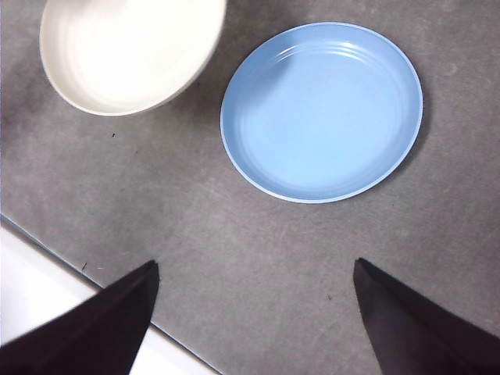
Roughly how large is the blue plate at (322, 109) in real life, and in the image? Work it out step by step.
Actual size ≈ 19.9 cm
Opposite edges: (221, 112), (422, 112)
Apparent size = 422 - 221 = 201 px
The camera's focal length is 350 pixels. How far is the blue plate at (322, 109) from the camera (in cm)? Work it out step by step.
Depth = focal length × actual size / apparent size = 350 × 19.9 / 201 = 34.7 cm
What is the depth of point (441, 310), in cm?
8.6
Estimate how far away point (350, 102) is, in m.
0.37
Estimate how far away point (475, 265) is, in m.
0.30
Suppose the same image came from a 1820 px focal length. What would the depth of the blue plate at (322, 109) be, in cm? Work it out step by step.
Depth = focal length × actual size / apparent size = 1820 × 19.9 / 201 = 180.2 cm
